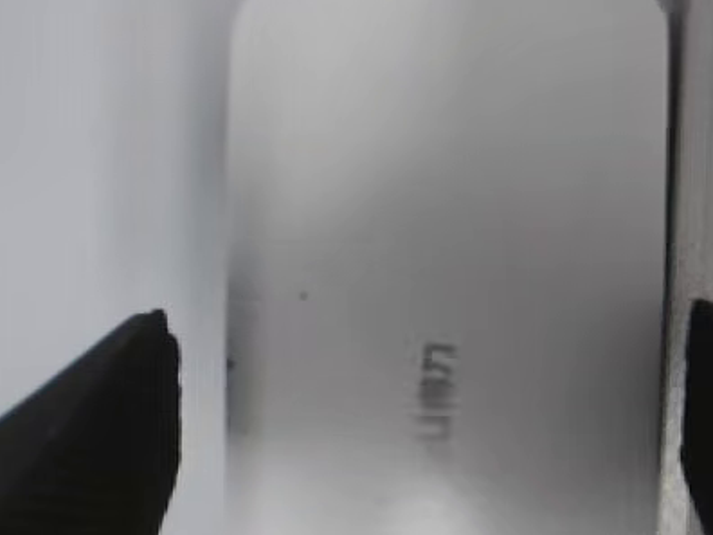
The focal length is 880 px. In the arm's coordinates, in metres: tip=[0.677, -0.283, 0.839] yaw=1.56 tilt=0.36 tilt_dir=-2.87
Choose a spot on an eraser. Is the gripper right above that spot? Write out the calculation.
Eraser: pixel (442, 233)
Spot straight below the gripper: (446, 305)
Offset right in the picture ~ 0.002 m
Offset up in the picture ~ 0.018 m
Picture right, in the arm's axes = (cos(yaw), sin(yaw)) = (cos(1.56), sin(1.56)) = (0.011, 1.000)
Picture up, in the arm's axes = (-sin(yaw), cos(yaw)) = (-1.000, 0.011)
Move = offset right * picture right + offset up * picture up = 0.002 * (0.011, 1.000) + 0.018 * (-1.000, 0.011) = (-0.018, 0.002) m
Target = tip + move = (0.677, -0.283) + (-0.018, 0.002) = (0.659, -0.281) m
Distance to move = sqrt((-0.018)**2 + 0.002**2) = 0.018 m
Lined up (within 0.02 m)? 0.018 < 0.02, so yes
